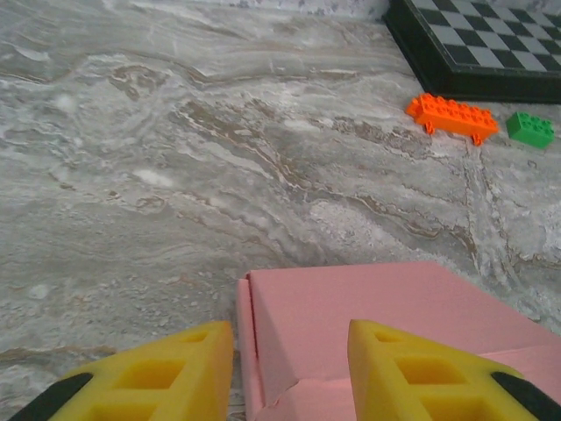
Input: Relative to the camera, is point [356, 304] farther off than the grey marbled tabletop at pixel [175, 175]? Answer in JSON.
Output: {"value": false}
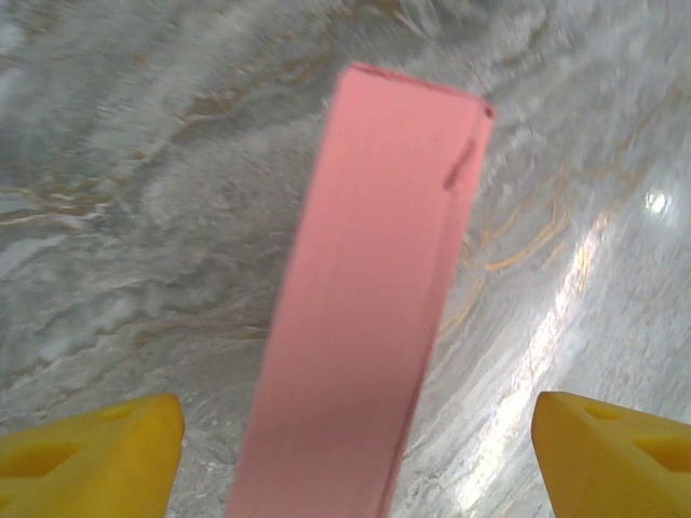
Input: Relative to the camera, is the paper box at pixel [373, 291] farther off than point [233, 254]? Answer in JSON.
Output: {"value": false}
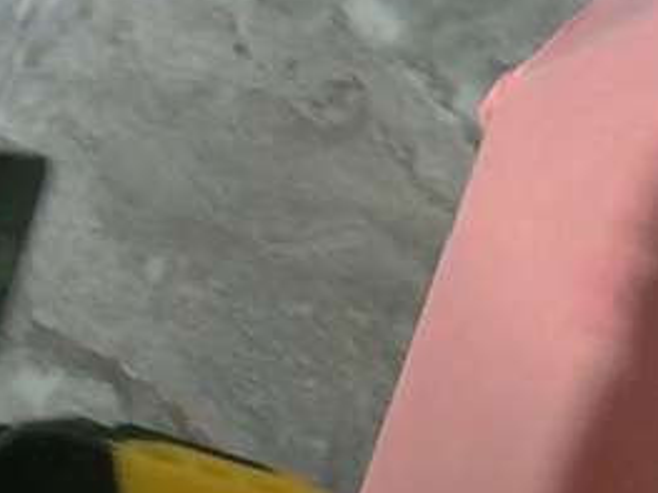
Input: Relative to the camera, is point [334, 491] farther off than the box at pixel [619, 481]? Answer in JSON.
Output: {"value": true}
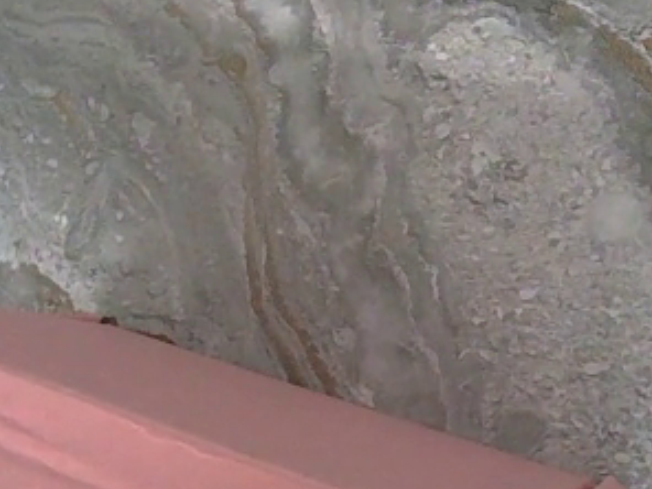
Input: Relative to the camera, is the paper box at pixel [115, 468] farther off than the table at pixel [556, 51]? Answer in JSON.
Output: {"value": false}
